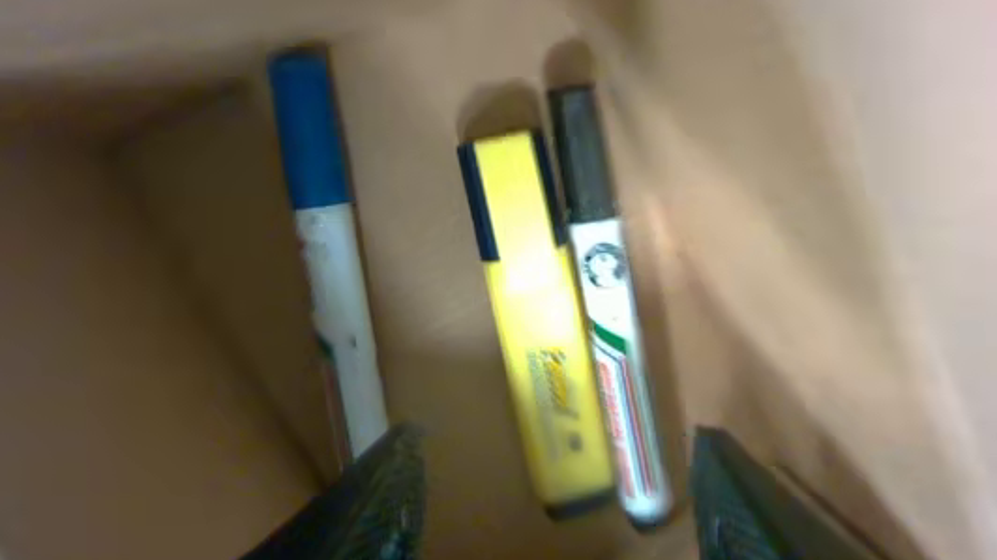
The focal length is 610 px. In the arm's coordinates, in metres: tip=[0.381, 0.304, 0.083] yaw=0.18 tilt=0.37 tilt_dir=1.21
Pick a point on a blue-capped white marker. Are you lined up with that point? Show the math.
Blue-capped white marker: at (327, 253)
Where the gripper would land: (505, 320)
Gap right in the picture ≈ -0.048 m
Gap up in the picture ≈ 0.021 m
Picture right, in the arm's axes = (cos(yaw), sin(yaw)) = (cos(0.18), sin(0.18)) = (0.984, 0.179)
Picture up, in the arm's axes = (-sin(yaw), cos(yaw)) = (-0.179, 0.984)
Move = gap right * picture right + gap up * picture up = -0.048 * (0.984, 0.179) + 0.021 * (-0.179, 0.984) = (-0.051, 0.012) m
Goal = tip + move = (0.381, 0.304) + (-0.051, 0.012) = (0.330, 0.316) m
Distance to move = sqrt((-0.051)^2 + 0.012^2) = 0.052 m
Lined up (within 0.02 m)? 0.052 >= 0.02, so no
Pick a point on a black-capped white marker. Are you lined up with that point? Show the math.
Black-capped white marker: at (606, 347)
Where the gripper would land: (505, 320)
Gap right in the picture ≈ 0.030 m
Gap up in the picture ≈ -0.009 m
Picture right, in the arm's axes = (cos(yaw), sin(yaw)) = (cos(0.18), sin(0.18)) = (0.984, 0.179)
Picture up, in the arm's axes = (-sin(yaw), cos(yaw)) = (-0.179, 0.984)
Move = gap right * picture right + gap up * picture up = 0.030 * (0.984, 0.179) + (-0.009) * (-0.179, 0.984) = (0.031, -0.003) m
Goal = tip + move = (0.381, 0.304) + (0.031, -0.003) = (0.412, 0.301) m
Distance to move = sqrt(0.031^2 + (-0.003)^2) = 0.031 m
Lined up (within 0.02 m)? 0.031 >= 0.02, so no
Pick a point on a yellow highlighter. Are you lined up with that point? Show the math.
Yellow highlighter: at (527, 328)
Where the gripper would land: (505, 320)
Gap right in the picture ≈ 0.007 m
Gap up in the picture ≈ -0.002 m
Picture right, in the arm's axes = (cos(yaw), sin(yaw)) = (cos(0.18), sin(0.18)) = (0.984, 0.179)
Picture up, in the arm's axes = (-sin(yaw), cos(yaw)) = (-0.179, 0.984)
Move = gap right * picture right + gap up * picture up = 0.007 * (0.984, 0.179) + (-0.002) * (-0.179, 0.984) = (0.007, -0.001) m
Goal = tip + move = (0.381, 0.304) + (0.007, -0.001) = (0.388, 0.303) m
Distance to move = sqrt(0.007^2 + (-0.001)^2) = 0.007 m
Lined up (within 0.02 m)? 0.007 < 0.02, so yes
